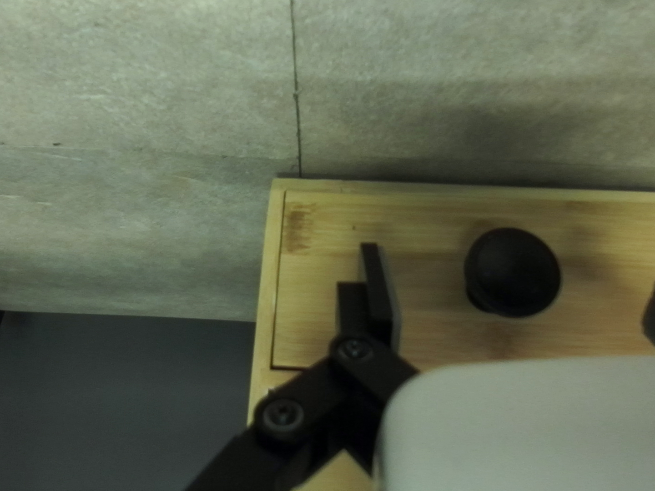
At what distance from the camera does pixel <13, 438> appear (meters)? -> 0.46 m
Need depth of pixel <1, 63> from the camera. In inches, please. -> 6 in
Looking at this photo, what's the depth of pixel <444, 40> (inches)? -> 5 in
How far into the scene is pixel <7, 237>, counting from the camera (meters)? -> 0.28 m
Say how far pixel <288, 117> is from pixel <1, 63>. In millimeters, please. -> 89 mm
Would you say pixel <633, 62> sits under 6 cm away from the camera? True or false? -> false
